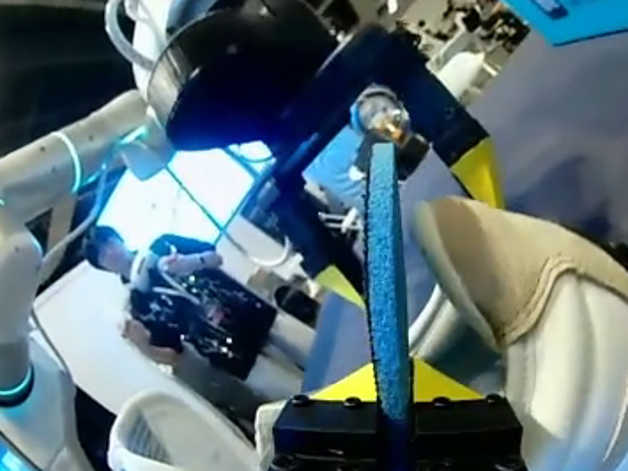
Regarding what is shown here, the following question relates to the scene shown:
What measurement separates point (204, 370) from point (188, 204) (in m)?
1.33

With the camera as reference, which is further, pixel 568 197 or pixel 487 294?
pixel 568 197

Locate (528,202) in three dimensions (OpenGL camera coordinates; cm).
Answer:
(17.6, 2.7, -27.1)

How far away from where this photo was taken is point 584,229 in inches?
7.35

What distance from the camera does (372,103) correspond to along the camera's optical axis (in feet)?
0.54

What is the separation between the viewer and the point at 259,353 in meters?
1.50

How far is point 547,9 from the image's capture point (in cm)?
34.5

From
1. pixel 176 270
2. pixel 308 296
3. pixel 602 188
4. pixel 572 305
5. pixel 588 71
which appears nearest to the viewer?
pixel 572 305

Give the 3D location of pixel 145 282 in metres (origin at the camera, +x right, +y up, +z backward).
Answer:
(-0.760, -0.206, -1.540)

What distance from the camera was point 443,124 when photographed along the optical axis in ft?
0.50

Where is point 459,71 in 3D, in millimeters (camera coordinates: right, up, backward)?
(696, 830, -1638)

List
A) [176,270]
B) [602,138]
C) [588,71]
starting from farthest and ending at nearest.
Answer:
[176,270], [588,71], [602,138]

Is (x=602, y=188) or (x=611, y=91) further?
(x=611, y=91)

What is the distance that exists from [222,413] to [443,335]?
10.308 ft

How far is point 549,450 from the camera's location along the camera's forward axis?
64 mm

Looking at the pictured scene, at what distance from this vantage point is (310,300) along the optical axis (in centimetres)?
399.5

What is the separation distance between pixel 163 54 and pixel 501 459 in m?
0.18

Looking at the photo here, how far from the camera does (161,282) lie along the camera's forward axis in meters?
1.54

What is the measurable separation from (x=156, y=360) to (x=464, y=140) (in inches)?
126.92

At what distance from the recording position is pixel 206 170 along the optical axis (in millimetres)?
1868

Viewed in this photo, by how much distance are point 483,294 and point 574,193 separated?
0.679 ft

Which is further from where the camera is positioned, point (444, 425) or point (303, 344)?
point (303, 344)

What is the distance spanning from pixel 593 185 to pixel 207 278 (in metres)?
1.54
